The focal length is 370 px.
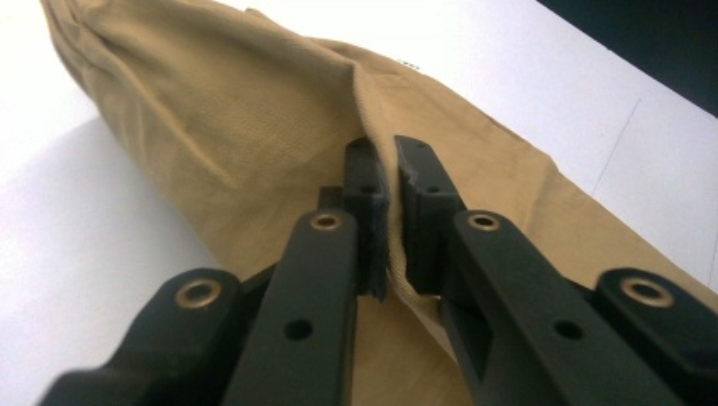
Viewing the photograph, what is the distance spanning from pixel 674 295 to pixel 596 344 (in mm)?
24

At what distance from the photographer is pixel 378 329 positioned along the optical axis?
0.547 ft

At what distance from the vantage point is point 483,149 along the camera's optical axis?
247 mm

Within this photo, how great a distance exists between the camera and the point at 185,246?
16.7cm

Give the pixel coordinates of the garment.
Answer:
(254, 127)

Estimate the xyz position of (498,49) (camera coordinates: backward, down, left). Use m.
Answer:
(-0.333, -0.140, -0.129)

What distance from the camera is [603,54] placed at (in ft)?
1.27

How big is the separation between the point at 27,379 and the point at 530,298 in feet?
0.54

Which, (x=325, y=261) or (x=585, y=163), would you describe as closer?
(x=325, y=261)

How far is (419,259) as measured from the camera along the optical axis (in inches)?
3.55

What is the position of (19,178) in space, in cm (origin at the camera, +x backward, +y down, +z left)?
(-16.2, -1.1, 15.1)

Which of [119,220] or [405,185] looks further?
[119,220]

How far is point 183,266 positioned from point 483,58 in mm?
289

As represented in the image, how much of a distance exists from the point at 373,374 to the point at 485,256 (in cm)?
11.0

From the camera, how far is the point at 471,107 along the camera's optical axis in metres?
0.26

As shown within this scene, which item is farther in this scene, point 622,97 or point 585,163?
point 622,97

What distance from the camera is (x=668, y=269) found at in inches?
9.47

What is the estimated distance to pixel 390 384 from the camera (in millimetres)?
156
